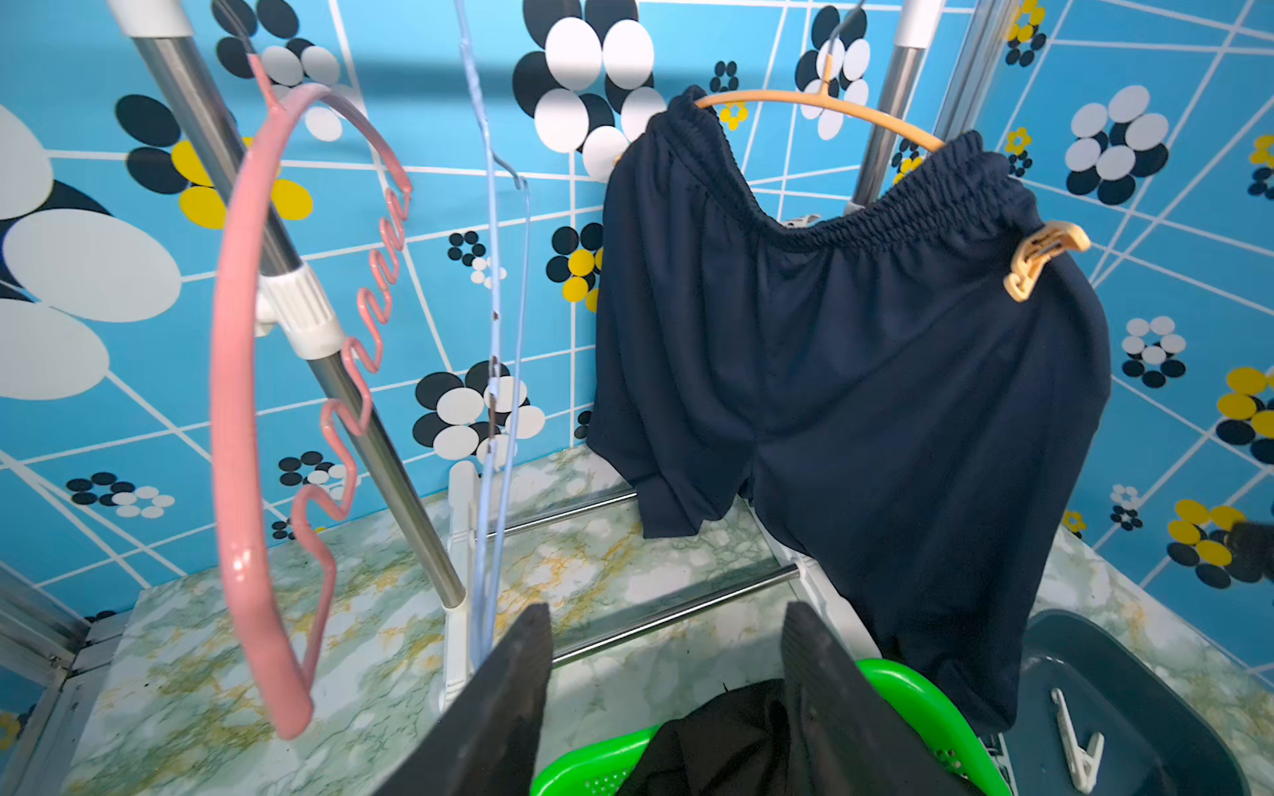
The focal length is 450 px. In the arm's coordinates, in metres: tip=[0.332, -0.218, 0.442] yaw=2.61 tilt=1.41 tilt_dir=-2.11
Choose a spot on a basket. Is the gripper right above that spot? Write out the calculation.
Basket: pixel (590, 772)
Spot straight below the gripper: below the image
Gap right in the image: about -0.035 m
Gap up in the image: about 0.063 m
Image right, in the arm's axes = (cos(yaw), sin(yaw)) = (cos(2.61), sin(2.61)) = (-0.862, 0.507)
Image up, in the arm's axes = (-sin(yaw), cos(yaw)) = (-0.507, -0.862)
Move = gap right * image right + gap up * image up = -0.035 * (-0.862, 0.507) + 0.063 * (-0.507, -0.862) = (-0.002, -0.072) m
Target = tip + move = (0.332, -0.218) + (-0.002, -0.072) = (0.330, -0.290) m
Length of the move = sqrt((-0.002)^2 + (-0.072)^2) = 0.072 m
Lined up (within 0.02 m)? 0.072 >= 0.02, so no
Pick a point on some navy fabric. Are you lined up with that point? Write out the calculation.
Navy fabric: pixel (829, 369)
Spot straight below the gripper: below the image
Gap right in the image: about 0.139 m
Gap up in the image: about 0.236 m
Image right, in the arm's axes = (cos(yaw), sin(yaw)) = (cos(2.61), sin(2.61)) = (-0.862, 0.507)
Image up, in the arm's axes = (-sin(yaw), cos(yaw)) = (-0.507, -0.862)
Move = gap right * image right + gap up * image up = 0.139 * (-0.862, 0.507) + 0.236 * (-0.507, -0.862) = (-0.239, -0.133) m
Target = tip + move = (0.332, -0.218) + (-0.239, -0.133) = (0.093, -0.351) m
Length of the move = sqrt((-0.239)^2 + (-0.133)^2) = 0.274 m
Lined up (within 0.02 m)? 0.274 >= 0.02, so no
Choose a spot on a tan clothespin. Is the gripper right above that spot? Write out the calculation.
Tan clothespin: pixel (1059, 239)
Spot straight below the gripper: below the image
Gap right in the image: about 0.206 m
Gap up in the image: about 0.177 m
Image right, in the arm's axes = (cos(yaw), sin(yaw)) = (cos(2.61), sin(2.61)) = (-0.862, 0.507)
Image up, in the arm's axes = (-sin(yaw), cos(yaw)) = (-0.507, -0.862)
Move = gap right * image right + gap up * image up = 0.206 * (-0.862, 0.507) + 0.177 * (-0.507, -0.862) = (-0.267, -0.048) m
Target = tip + move = (0.332, -0.218) + (-0.267, -0.048) = (0.065, -0.266) m
Length of the move = sqrt((-0.267)^2 + (-0.048)^2) = 0.271 m
Lined up (within 0.02 m)? 0.271 >= 0.02, so no
